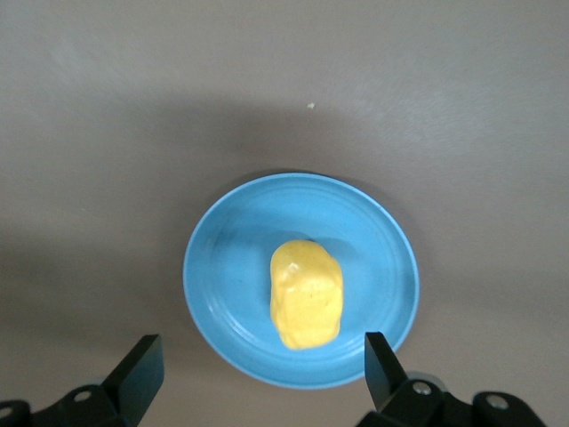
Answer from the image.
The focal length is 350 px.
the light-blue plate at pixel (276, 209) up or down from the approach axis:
Up.
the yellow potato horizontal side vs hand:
Right.
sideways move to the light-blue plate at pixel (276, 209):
0.3 cm right.
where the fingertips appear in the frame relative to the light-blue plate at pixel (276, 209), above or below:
Below.
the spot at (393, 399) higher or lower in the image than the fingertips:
Lower.
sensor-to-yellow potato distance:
26.5 cm.
